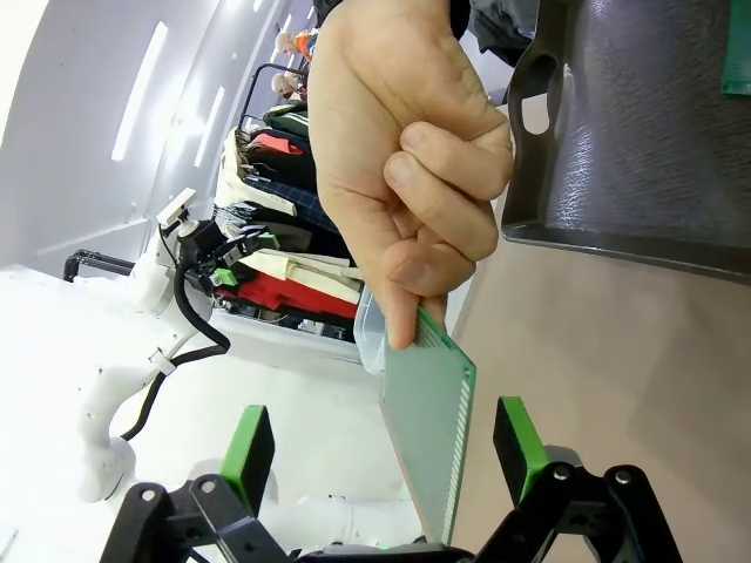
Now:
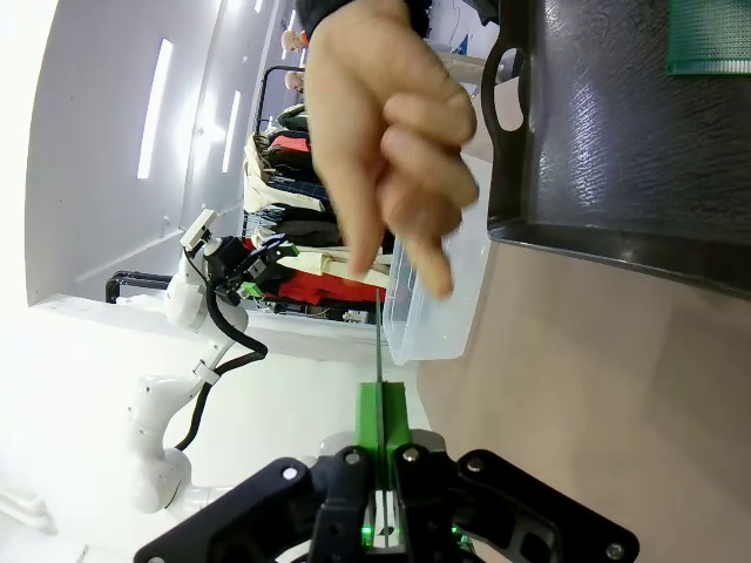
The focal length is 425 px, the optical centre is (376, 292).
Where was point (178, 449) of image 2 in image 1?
[124, 439]
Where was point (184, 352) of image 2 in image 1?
[140, 339]
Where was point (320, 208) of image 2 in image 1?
[293, 212]
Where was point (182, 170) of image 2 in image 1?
[155, 158]
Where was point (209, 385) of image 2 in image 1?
[163, 375]
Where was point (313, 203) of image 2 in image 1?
[286, 206]
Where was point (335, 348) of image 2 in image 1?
[289, 356]
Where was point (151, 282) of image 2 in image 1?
[112, 265]
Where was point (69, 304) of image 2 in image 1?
[27, 276]
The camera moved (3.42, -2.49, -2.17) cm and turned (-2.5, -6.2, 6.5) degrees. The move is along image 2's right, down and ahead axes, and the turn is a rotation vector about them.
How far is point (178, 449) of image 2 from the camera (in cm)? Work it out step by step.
Match in image 1: (124, 439)
Lens distortion: too large to triangulate
Depth by eye ≈ 88.5 cm
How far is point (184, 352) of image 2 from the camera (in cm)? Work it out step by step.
Match in image 1: (140, 339)
Lens distortion: too large to triangulate
Depth by eye ≈ 173.2 cm
